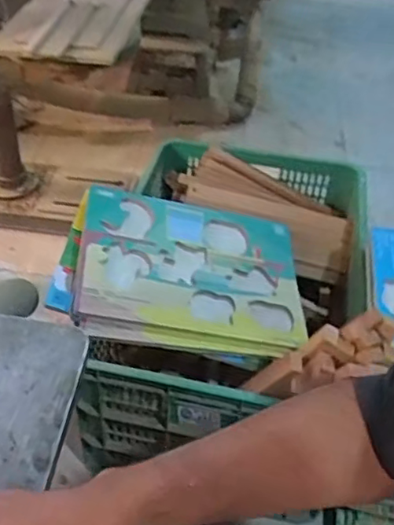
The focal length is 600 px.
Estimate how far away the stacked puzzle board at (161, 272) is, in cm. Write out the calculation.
Edge pixels: (53, 277), (307, 330)
True size ≈ 40.5 cm
Size in the image = sqrt((307 - 53)^2 + (330 - 277)^2) = 259 px
Depth = focal length * true size / size in the image = 600 * 40.5 / 259 = 93.8 cm
